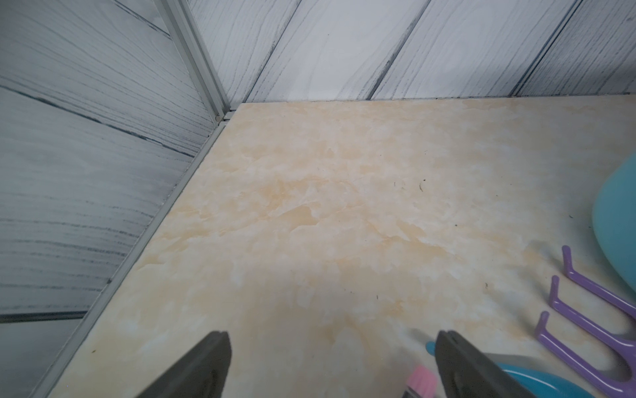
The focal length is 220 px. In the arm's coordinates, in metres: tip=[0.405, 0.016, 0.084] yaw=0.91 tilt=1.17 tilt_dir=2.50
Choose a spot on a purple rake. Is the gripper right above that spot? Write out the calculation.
Purple rake: at (584, 370)
Going straight down, the gripper lands at: (332, 363)
Gap right in the image ≈ 0.153 m
Gap up in the image ≈ -0.006 m
Image right, in the arm's axes = (cos(yaw), sin(yaw)) = (cos(0.91), sin(0.91)) = (0.614, 0.790)
Image up, in the arm's axes = (-sin(yaw), cos(yaw)) = (-0.790, 0.614)
Move = gap right * image right + gap up * image up = 0.153 * (0.614, 0.790) + (-0.006) * (-0.790, 0.614) = (0.099, 0.117) m
New position = tip + move = (0.405, 0.016) + (0.099, 0.117) = (0.504, 0.133) m
Distance to move = sqrt(0.099^2 + 0.117^2) = 0.153 m
Lined up (within 0.02 m)? 0.153 >= 0.02, so no
